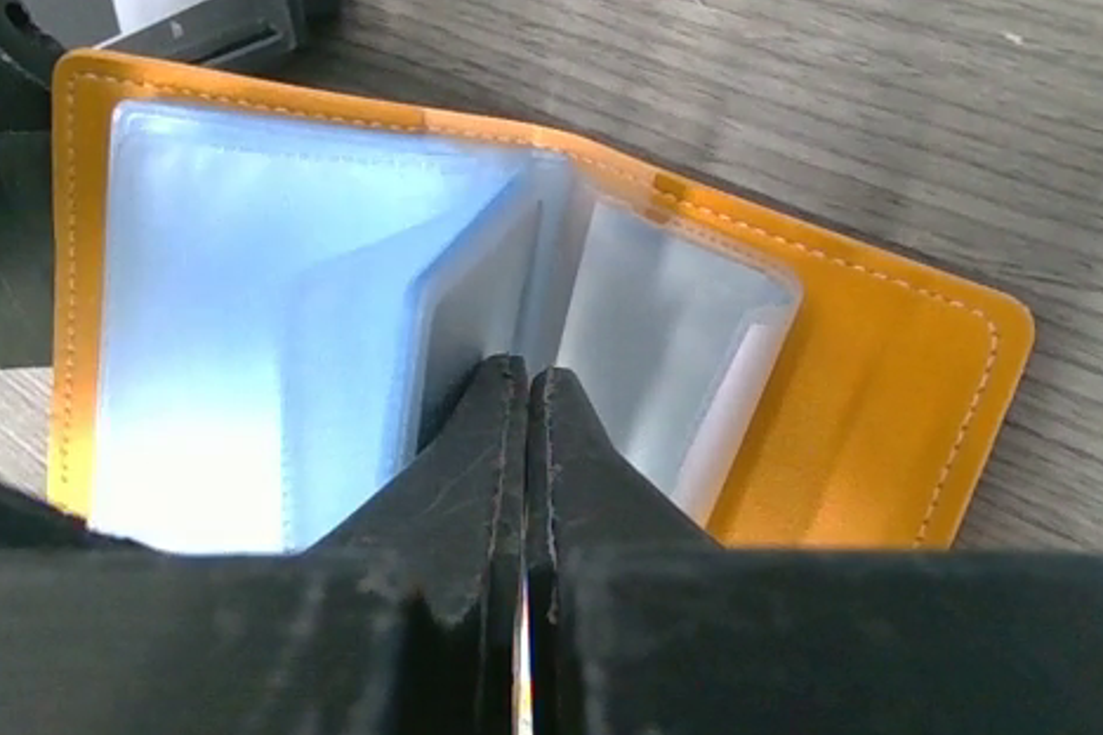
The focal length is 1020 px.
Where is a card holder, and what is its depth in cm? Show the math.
Location: (833, 354)
Endpoints: (58, 286), (990, 443)
Size in pixels = √((990 − 58)² + (443 − 286)²) = 945 px
Actual size ≈ 14.5 cm
Distance from the camera = focal length × actual size / size in pixels = 1020 × 14.5 / 945 = 15.7 cm
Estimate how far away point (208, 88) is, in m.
0.15
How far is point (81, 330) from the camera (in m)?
0.17
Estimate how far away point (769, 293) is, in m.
0.15
